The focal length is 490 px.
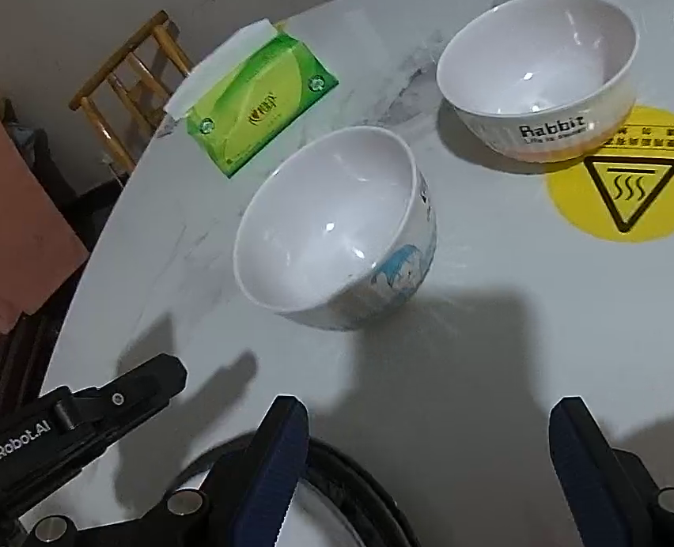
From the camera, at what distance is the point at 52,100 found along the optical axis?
175.1 centimetres

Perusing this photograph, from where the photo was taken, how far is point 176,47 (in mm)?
1231

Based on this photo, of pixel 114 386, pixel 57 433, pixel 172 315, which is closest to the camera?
pixel 57 433

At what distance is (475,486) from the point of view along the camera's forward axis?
0.649 ft

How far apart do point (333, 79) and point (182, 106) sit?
145 millimetres

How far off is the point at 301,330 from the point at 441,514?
14.5cm

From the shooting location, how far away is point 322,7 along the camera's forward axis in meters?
0.56

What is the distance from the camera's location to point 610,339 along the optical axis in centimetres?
19.3

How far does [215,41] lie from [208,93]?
1.07 meters

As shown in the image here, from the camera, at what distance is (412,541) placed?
0.18 meters

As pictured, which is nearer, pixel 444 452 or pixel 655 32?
pixel 444 452

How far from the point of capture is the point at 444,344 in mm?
242

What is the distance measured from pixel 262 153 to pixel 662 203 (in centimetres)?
33.7

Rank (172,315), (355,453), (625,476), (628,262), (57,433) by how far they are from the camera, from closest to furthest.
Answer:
(625,476), (57,433), (628,262), (355,453), (172,315)

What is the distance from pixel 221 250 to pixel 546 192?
10.21 inches

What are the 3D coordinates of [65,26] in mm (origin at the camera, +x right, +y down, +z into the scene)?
(-995, -845, 1359)

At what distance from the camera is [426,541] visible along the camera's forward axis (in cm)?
19.7

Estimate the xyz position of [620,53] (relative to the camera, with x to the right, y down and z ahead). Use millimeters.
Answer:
(150, -124, 214)

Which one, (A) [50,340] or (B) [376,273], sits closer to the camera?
(B) [376,273]

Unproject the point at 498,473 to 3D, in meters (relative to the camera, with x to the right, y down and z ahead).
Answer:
(0.069, 0.089, 0.194)

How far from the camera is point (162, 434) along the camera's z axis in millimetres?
338

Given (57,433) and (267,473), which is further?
(57,433)

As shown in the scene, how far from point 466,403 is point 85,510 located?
1.180 feet
